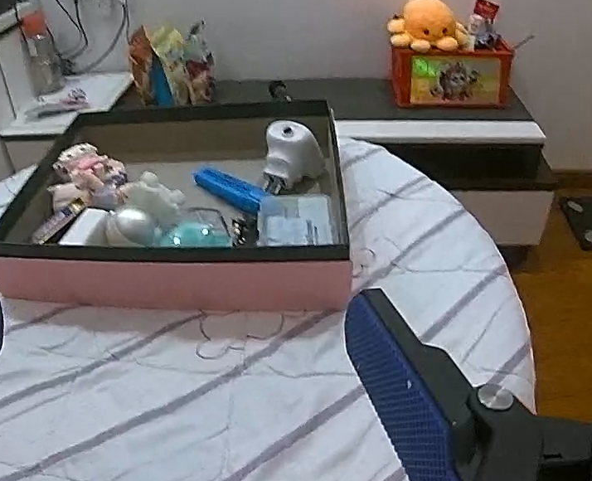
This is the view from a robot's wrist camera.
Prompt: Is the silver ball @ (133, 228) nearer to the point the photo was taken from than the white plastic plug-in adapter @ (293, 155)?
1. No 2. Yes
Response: 2

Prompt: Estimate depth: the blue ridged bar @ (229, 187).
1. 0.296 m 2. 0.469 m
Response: 2

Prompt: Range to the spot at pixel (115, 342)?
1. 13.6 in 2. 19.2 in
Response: 1

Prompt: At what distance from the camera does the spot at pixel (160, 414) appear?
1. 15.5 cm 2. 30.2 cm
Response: 2

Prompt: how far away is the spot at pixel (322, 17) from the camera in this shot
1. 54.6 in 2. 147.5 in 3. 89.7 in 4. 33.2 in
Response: 1

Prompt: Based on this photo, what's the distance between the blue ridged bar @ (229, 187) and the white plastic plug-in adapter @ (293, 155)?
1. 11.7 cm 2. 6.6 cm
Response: 2

